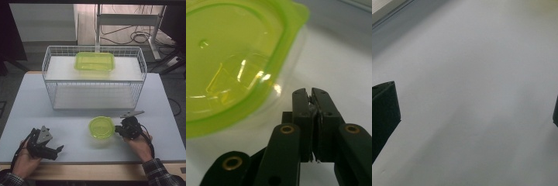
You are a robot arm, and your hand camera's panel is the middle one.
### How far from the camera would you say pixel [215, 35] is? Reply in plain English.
Somewhere near 178 mm.

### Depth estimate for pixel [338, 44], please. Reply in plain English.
Approximately 146 mm.

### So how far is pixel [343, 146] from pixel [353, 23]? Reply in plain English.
Approximately 131 mm.

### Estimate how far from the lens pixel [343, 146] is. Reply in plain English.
It's roughly 63 mm from the lens.

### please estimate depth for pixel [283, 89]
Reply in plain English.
Pixel [283, 89] sits about 137 mm away.

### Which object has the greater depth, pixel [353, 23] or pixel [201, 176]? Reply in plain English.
Looks like pixel [353, 23].

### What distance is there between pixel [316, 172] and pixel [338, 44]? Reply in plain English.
Best guess: 107 mm.

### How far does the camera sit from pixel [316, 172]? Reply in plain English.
110 mm or so.

